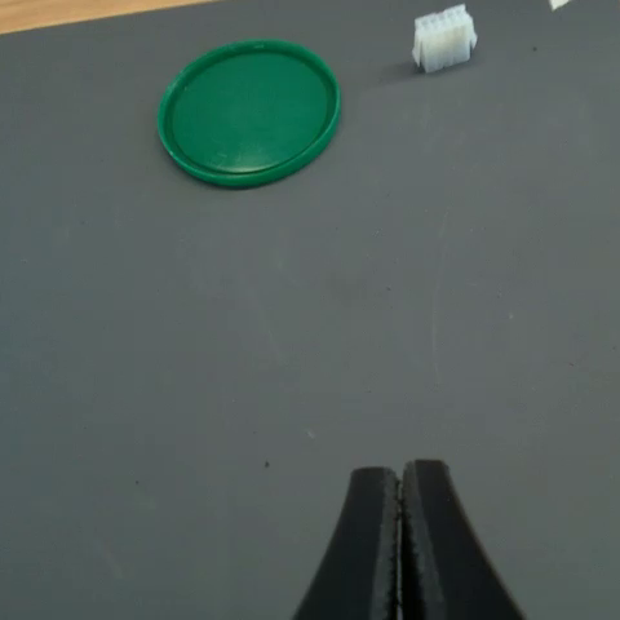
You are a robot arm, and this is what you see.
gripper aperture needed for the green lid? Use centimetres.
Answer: My estimate is 8.8 cm.
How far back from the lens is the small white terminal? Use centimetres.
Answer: Roughly 37.1 cm from the viewpoint.
